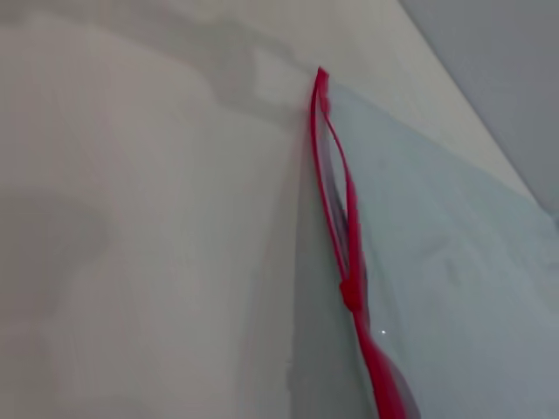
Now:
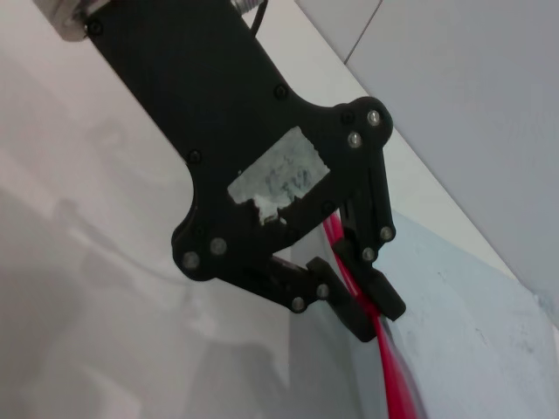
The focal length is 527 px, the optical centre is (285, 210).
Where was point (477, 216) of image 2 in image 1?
[522, 161]
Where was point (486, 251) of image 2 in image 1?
[528, 197]
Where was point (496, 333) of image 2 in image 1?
[536, 279]
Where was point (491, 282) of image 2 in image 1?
[533, 228]
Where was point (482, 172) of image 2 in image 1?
[534, 113]
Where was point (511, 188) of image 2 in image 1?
out of view
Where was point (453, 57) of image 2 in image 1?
out of view
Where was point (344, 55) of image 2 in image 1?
out of view
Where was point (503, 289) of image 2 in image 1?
[544, 236]
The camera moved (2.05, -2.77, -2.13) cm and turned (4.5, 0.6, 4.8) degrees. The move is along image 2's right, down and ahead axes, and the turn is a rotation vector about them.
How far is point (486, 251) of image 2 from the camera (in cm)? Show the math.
Match in image 1: (528, 197)
Lens distortion: small
With the camera's turn undone = (528, 197) rotated by (-4.5, -0.6, -4.8) degrees = (521, 218)
Disparity in x = 521 - 486 = 35 px
Pixels from centre = 521 - 285 = 236 px
Depth = (focal length * move right - pixels from centre * move ahead) / disparity = (527 * 2.05 - 236 * (-2.13)) / 35 = (1080.35 - (-502.68)) / 35 = 1583.03 / 35 = 45.2 cm
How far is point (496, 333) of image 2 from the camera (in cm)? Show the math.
Match in image 1: (536, 279)
Lens distortion: small
With the camera's turn undone = (536, 279) rotated by (-4.5, -0.6, -4.8) degrees = (539, 300)
Disparity in x = 539 - 496 = 43 px
Pixels from centre = 539 - 285 = 254 px
Depth = (focal length * move right - pixels from centre * move ahead) / disparity = (527 * 2.05 - 254 * (-2.13)) / 43 = (1080.35 - (-541.02)) / 43 = 1621.37 / 43 = 37.7 cm
